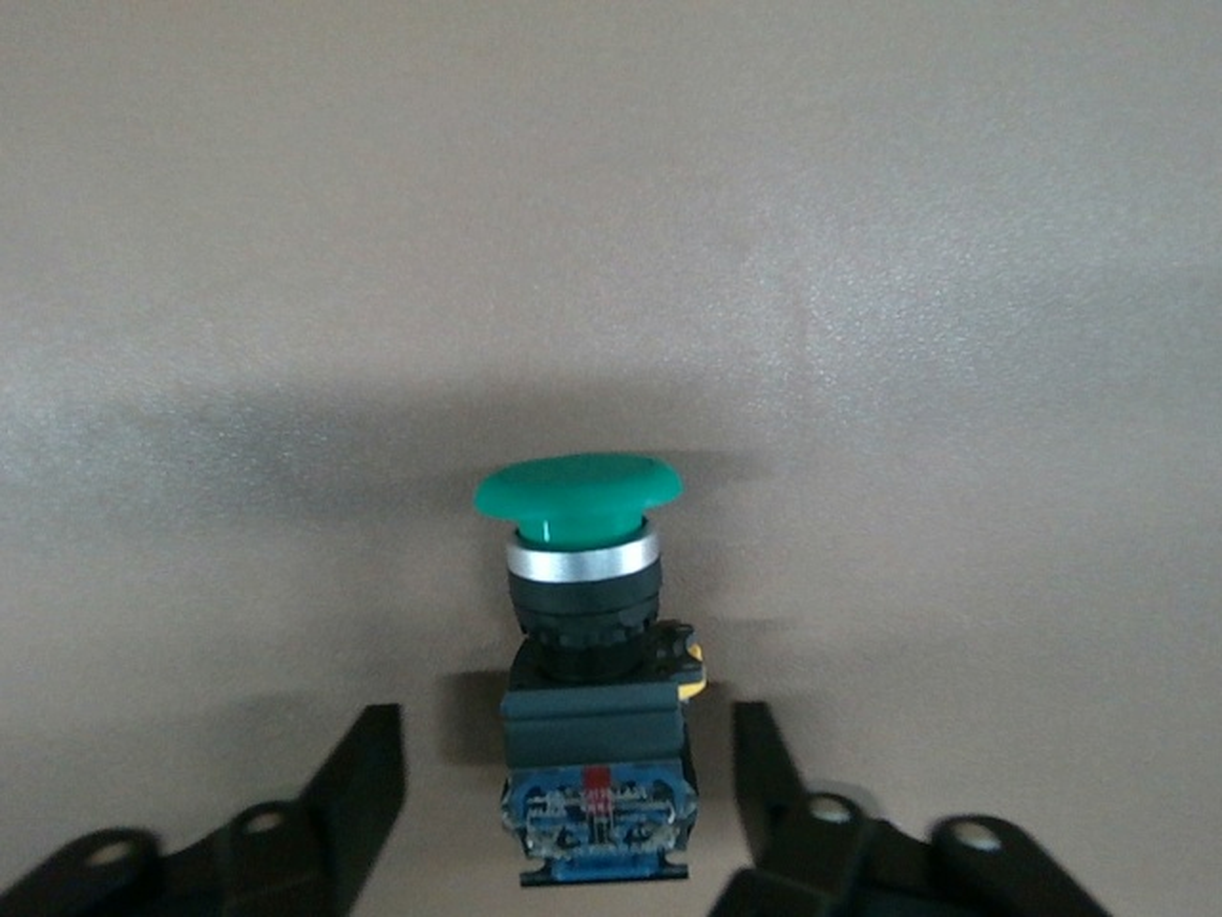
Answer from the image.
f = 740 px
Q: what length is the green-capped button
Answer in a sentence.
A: That's around 36 millimetres.
